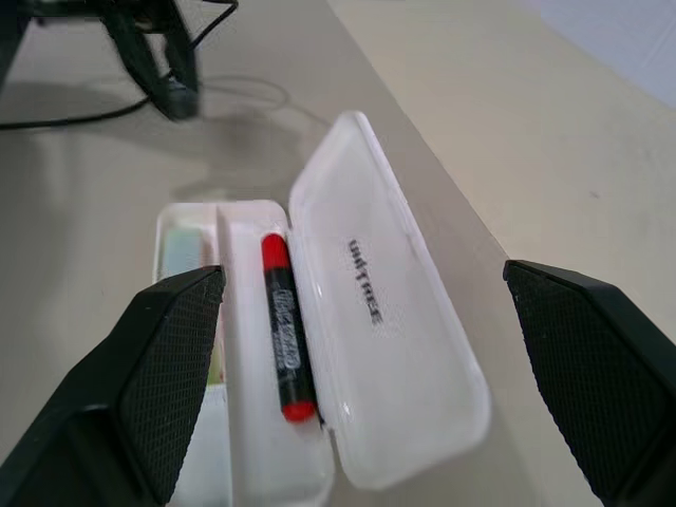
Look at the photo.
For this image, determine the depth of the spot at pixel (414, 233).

About 7.0 in from the camera.

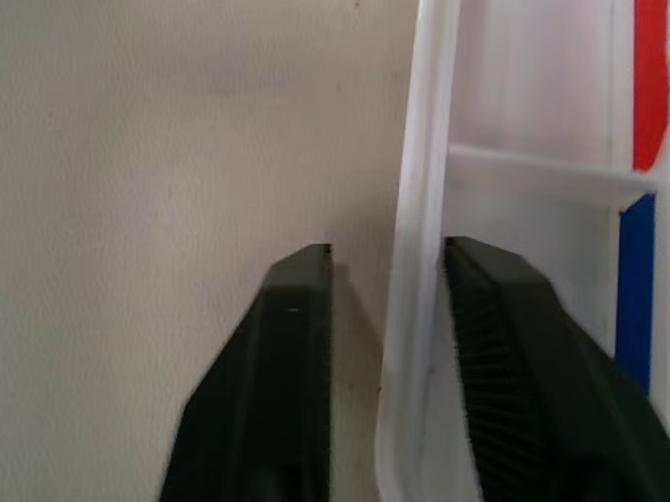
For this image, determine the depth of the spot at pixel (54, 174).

About 4.4 in from the camera.

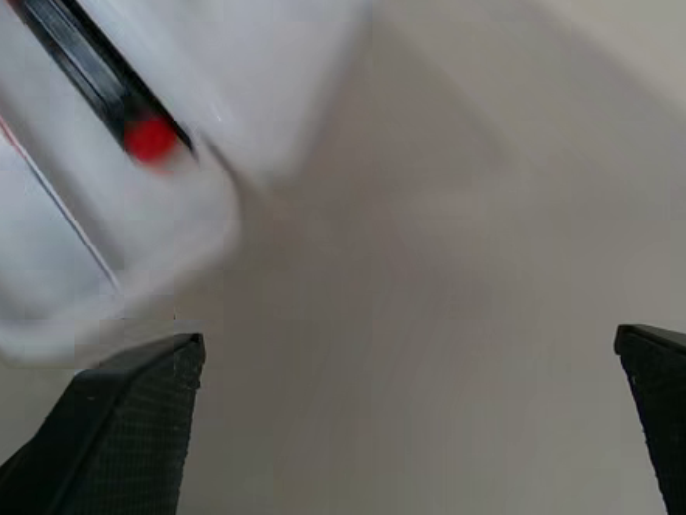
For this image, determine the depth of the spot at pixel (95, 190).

About 8.2 in from the camera.

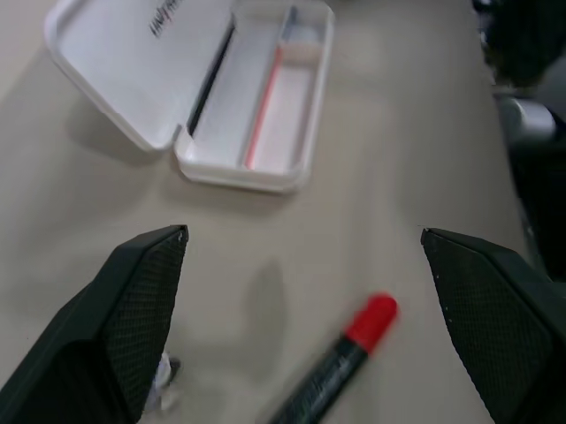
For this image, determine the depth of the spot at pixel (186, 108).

About 10.0 in from the camera.

